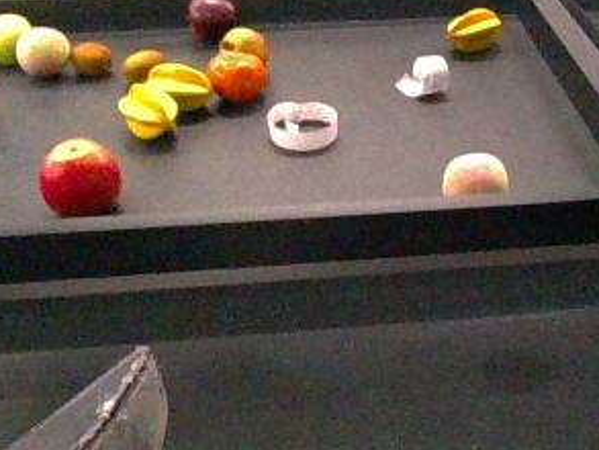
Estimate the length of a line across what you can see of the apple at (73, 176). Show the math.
Actual span: about 9.4 cm
Opposite edges: (39, 176), (121, 176)
Span in the image = 121 - 39 = 82 px
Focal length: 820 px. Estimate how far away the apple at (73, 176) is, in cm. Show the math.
Distance = focal length * actual span / span in the image = 820 * 9.4 / 82 = 94.0 cm
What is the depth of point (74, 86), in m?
1.30
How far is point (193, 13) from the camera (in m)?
1.44
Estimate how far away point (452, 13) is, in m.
1.55
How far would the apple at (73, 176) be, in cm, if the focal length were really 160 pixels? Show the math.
Distance = focal length * actual span / span in the image = 160 * 9.4 / 82 = 18.3 cm
